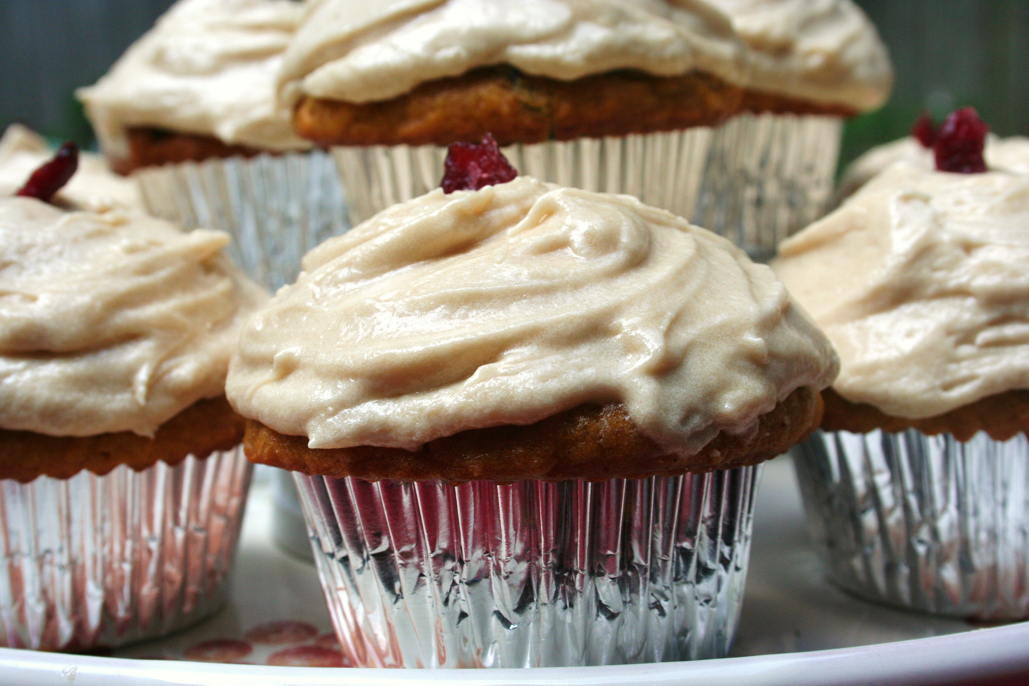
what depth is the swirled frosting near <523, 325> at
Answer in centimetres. 18.6 centimeters
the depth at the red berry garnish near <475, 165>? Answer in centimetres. 21.4 centimeters
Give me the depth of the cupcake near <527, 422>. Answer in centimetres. 18.4 centimeters
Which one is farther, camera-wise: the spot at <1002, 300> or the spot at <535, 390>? The spot at <1002, 300>
